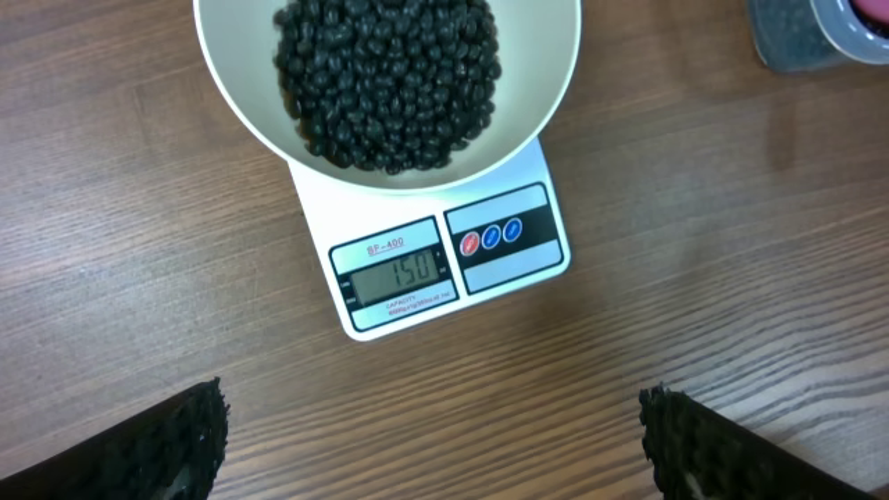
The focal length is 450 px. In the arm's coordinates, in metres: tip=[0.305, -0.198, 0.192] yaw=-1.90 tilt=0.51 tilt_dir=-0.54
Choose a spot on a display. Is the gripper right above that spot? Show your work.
Display: at (396, 277)
Where the gripper would land: (409, 316)
Gap right in the image: about -0.008 m
Gap up in the image: about 0.025 m
Image right, in the arm's axes = (cos(yaw), sin(yaw)) = (cos(-1.90), sin(-1.90)) = (-0.323, -0.946)
Image up, in the arm's axes = (-sin(yaw), cos(yaw)) = (0.946, -0.323)
Move = gap right * image right + gap up * image up = -0.008 * (-0.323, -0.946) + 0.025 * (0.946, -0.323) = (0.026, -0.001) m
Goal = tip + move = (0.305, -0.198) + (0.026, -0.001) = (0.331, -0.199) m
Distance to move = sqrt(0.026^2 + (-0.001)^2) = 0.026 m
Lined up (within 0.02 m)? 0.026 >= 0.02, so no
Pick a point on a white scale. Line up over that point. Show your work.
White scale: at (424, 254)
Where the gripper would land: (409, 316)
Gap right in the image: about 0.009 m
Gap up in the image: about 0.039 m
Image right, in the arm's axes = (cos(yaw), sin(yaw)) = (cos(-1.90), sin(-1.90)) = (-0.323, -0.946)
Image up, in the arm's axes = (-sin(yaw), cos(yaw)) = (0.946, -0.323)
Move = gap right * image right + gap up * image up = 0.009 * (-0.323, -0.946) + 0.039 * (0.946, -0.323) = (0.034, -0.021) m
Goal = tip + move = (0.305, -0.198) + (0.034, -0.021) = (0.339, -0.219) m
Distance to move = sqrt(0.034^2 + (-0.021)^2) = 0.040 m
Lined up before the move (within 0.02 m)? 0.040 >= 0.02, so no
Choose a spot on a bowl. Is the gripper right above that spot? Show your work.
Bowl: at (538, 25)
Where the gripper would land: (409, 316)
Gap right in the image: about 0.064 m
Gap up in the image: about 0.157 m
Image right, in the arm's axes = (cos(yaw), sin(yaw)) = (cos(-1.90), sin(-1.90)) = (-0.323, -0.946)
Image up, in the arm's axes = (-sin(yaw), cos(yaw)) = (0.946, -0.323)
Move = gap right * image right + gap up * image up = 0.064 * (-0.323, -0.946) + 0.157 * (0.946, -0.323) = (0.128, -0.111) m
Goal = tip + move = (0.305, -0.198) + (0.128, -0.111) = (0.433, -0.309) m
Distance to move = sqrt(0.128^2 + (-0.111)^2) = 0.169 m
Lined up (within 0.02 m)? 0.169 >= 0.02, so no
